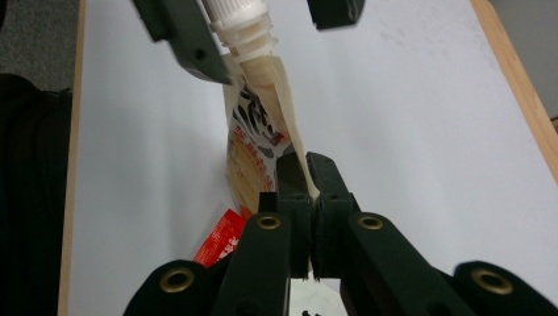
If I'm looking through this camera, how far away is the spot at (466,32)?
Roughly 15.8 in.
The spot at (170,77) vs the small spouted pouch at (259,141): is the first one nearer the camera? True or false?
False
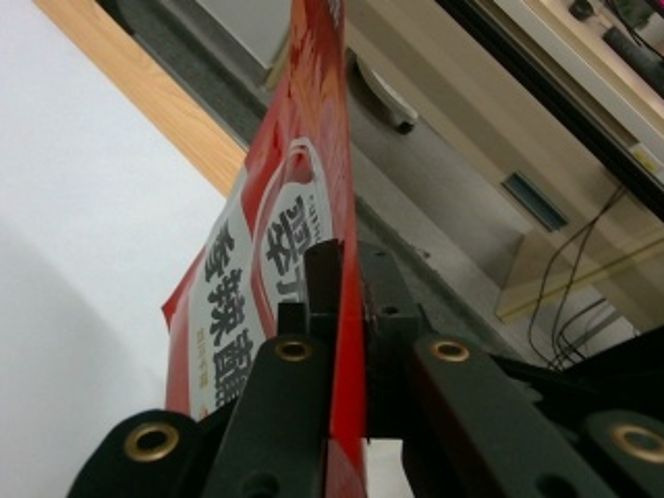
If I'm looking through this camera, how far away is the spot at (513,316)?
Roughly 61.3 in.
The spot at (11,204) vs the spot at (436,245): is the first one nearer the camera? True or false?
True
